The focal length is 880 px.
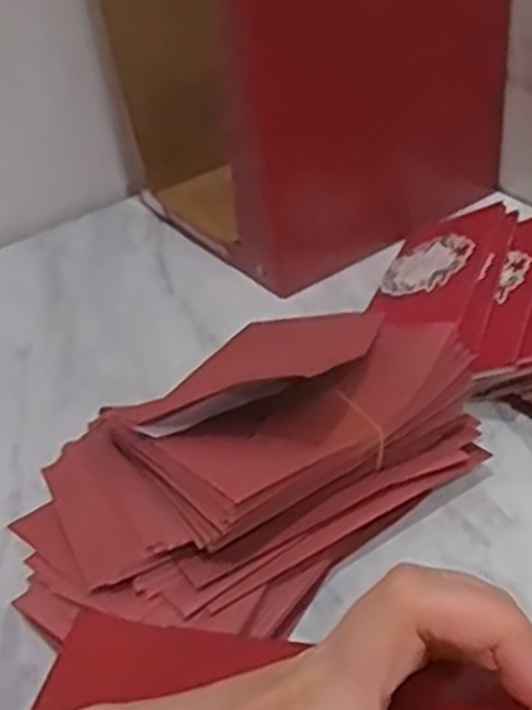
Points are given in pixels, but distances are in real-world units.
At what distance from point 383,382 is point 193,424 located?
0.342ft

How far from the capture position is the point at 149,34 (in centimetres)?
72.1

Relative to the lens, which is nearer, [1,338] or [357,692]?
[357,692]

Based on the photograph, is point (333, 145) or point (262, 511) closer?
point (262, 511)

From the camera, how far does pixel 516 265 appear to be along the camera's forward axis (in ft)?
1.863

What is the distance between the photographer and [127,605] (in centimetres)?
40.7

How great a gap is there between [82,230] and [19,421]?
225mm

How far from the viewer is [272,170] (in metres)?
0.629

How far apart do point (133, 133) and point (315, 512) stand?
0.440 meters

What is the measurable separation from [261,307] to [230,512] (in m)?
0.259

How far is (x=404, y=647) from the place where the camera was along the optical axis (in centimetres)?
23.6

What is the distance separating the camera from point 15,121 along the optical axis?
73.2 centimetres

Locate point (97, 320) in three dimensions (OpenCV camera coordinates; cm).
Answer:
(-11.5, -2.3, 63.0)

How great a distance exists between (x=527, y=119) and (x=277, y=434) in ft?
1.242

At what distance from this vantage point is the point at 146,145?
2.528 ft

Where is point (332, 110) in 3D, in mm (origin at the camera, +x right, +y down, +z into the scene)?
(46, -167, 609)

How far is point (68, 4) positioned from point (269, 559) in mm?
474

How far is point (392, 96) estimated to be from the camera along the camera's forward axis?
616 mm

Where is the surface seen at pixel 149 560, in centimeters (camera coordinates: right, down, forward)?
(-5.3, 9.5, 41.1)

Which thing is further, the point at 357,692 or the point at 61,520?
the point at 61,520

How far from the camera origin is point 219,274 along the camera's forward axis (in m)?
0.662

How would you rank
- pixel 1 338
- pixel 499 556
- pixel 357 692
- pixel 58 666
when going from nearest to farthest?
pixel 357 692 → pixel 58 666 → pixel 499 556 → pixel 1 338

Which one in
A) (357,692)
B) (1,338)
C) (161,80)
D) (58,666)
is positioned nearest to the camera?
(357,692)
